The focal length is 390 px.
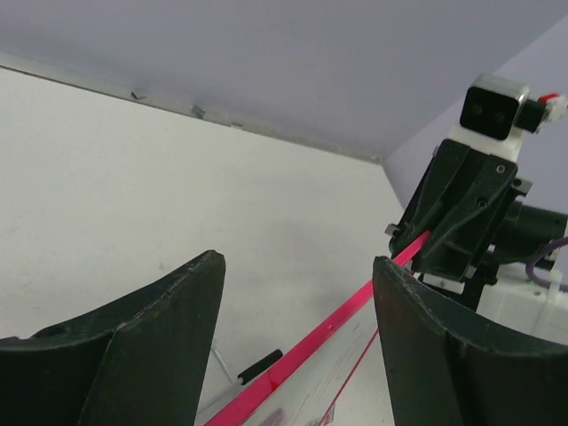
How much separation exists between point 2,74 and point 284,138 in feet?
1.523

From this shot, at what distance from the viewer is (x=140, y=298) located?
0.322 ft

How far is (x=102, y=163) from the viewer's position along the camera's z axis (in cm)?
49.1

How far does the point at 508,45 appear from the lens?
0.751 m

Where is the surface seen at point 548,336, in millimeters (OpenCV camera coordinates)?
(249, 117, 341)

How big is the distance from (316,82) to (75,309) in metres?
0.532

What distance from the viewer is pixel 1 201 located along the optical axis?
396 millimetres

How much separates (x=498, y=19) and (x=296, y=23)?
394 mm

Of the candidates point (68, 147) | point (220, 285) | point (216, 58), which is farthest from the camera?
point (216, 58)

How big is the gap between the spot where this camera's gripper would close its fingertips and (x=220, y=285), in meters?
0.030

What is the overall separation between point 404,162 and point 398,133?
0.085m

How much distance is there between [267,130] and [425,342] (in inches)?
28.42

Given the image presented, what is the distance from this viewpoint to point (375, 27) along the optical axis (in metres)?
0.627

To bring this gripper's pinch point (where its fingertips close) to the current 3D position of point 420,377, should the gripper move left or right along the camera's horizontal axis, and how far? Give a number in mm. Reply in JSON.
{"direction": "right", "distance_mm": 24}

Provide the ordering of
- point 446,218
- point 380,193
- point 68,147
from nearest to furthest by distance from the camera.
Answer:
point 446,218 < point 68,147 < point 380,193

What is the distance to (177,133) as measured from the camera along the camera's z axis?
1.972 feet

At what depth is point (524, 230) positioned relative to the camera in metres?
0.328

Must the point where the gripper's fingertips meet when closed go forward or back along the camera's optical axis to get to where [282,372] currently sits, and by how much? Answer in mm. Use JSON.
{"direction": "back", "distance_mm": 28}

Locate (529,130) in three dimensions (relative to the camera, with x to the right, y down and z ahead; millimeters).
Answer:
(190, -64, 283)

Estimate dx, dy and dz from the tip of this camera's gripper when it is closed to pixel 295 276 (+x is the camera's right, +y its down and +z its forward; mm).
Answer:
(14, 78, 437)

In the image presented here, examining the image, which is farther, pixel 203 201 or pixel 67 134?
pixel 203 201

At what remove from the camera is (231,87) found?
2.160ft

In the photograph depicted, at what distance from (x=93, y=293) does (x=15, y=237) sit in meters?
0.089

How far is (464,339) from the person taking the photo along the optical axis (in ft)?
0.217

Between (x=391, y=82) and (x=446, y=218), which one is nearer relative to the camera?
(x=446, y=218)

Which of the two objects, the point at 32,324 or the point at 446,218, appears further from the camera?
the point at 32,324

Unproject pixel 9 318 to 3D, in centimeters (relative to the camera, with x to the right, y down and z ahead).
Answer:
(-23.8, 9.2, 34.6)
